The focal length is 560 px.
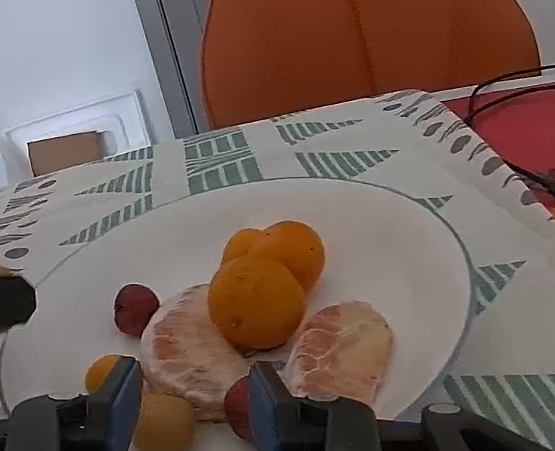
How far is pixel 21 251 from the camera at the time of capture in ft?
1.284

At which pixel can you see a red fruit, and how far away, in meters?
(135, 307), 0.263 meters

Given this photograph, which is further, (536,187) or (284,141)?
(284,141)

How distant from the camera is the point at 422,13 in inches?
29.50

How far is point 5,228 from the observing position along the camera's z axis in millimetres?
437

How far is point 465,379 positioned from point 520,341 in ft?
0.108

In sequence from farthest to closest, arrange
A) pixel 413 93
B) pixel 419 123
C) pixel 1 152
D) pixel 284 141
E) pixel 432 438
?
pixel 1 152
pixel 413 93
pixel 284 141
pixel 419 123
pixel 432 438

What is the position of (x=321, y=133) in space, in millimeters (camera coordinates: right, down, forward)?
(37, -75, 460)

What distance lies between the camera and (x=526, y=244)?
275mm

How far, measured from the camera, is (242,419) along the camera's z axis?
192 mm

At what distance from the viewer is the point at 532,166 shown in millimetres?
372

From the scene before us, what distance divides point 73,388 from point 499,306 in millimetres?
195

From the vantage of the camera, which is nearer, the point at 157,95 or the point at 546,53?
the point at 546,53

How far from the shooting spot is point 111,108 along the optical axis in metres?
1.674

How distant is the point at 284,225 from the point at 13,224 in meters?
0.277

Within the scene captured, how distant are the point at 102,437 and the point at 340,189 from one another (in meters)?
0.227

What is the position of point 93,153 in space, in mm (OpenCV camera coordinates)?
(-573, -228, 1694)

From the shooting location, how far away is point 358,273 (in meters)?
0.267
